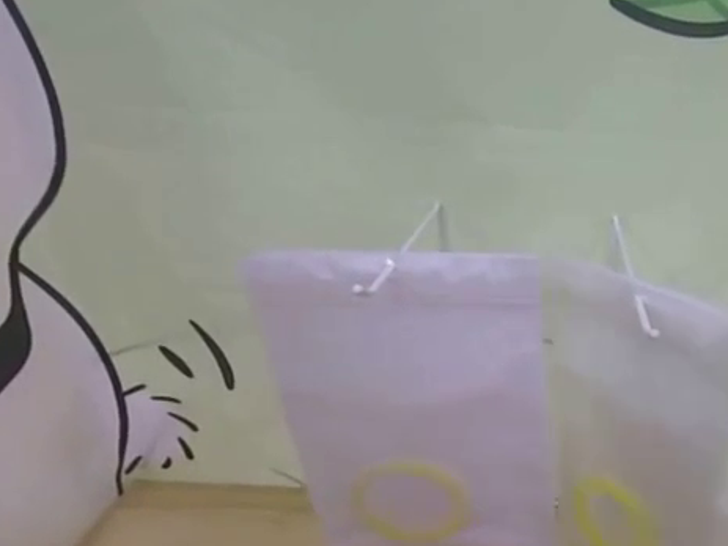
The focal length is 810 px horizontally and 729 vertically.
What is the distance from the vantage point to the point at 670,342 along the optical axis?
39.7 centimetres

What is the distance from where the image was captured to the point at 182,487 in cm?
74.8

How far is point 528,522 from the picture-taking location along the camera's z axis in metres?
0.51

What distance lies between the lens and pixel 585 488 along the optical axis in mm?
523

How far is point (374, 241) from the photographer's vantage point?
23.84 inches

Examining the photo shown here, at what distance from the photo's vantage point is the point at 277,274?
0.48 metres

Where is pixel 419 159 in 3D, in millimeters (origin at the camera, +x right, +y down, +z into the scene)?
(38, -84, 575)

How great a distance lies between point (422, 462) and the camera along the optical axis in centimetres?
50.9

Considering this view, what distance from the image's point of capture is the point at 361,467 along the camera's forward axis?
0.52 meters

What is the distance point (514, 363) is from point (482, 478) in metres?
0.10

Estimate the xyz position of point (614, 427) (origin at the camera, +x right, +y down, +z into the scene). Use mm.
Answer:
(148, 103, 476)

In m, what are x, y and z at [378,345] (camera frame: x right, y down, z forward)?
(0.008, 0.045, 0.478)

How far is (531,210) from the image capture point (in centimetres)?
57.3
